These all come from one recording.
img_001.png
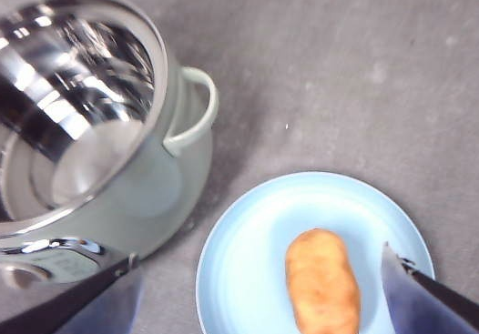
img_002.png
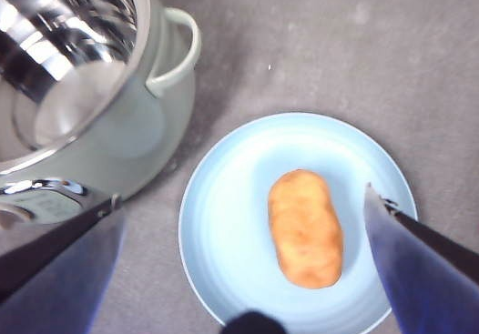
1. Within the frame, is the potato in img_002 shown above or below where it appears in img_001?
Above
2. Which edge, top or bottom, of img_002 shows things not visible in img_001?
Bottom
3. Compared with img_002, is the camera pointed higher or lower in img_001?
Higher
